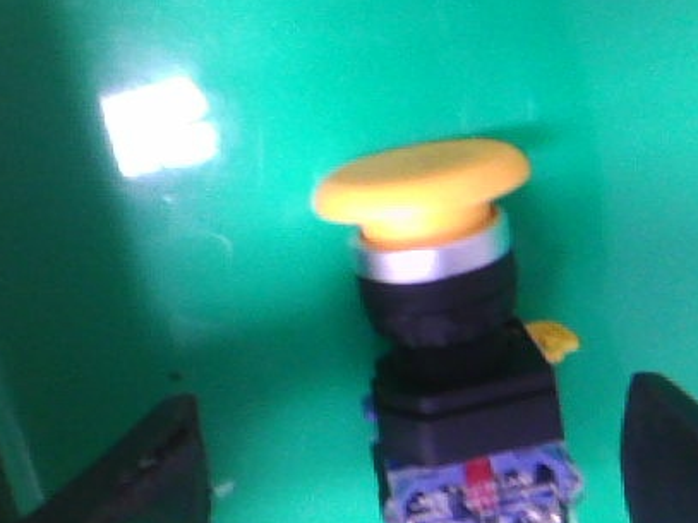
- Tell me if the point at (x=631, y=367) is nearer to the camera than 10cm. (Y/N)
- N
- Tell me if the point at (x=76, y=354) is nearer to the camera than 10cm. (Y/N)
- N
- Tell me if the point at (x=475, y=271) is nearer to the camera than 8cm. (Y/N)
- N
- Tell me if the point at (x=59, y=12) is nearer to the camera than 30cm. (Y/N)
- Y
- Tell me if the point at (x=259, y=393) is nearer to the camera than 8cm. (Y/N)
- N
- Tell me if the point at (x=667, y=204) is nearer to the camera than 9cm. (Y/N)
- N
